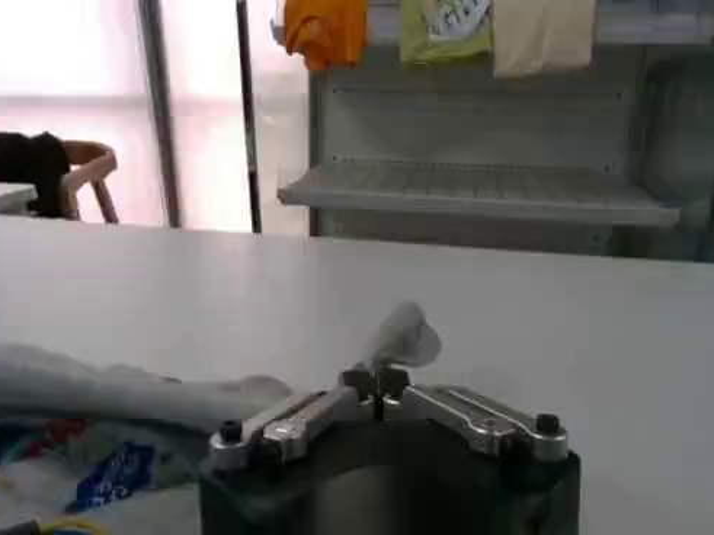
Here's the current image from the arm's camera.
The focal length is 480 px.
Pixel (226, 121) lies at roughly 5.9 feet from the camera.
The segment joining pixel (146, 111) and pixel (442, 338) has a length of 6.2 feet.
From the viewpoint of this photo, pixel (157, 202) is 6.7 feet away.
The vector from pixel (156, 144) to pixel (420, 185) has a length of 4.0 feet.
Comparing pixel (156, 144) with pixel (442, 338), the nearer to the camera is pixel (442, 338).
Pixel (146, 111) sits 6.2 feet from the camera.
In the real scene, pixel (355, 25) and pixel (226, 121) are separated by 3.0 feet, point to point.
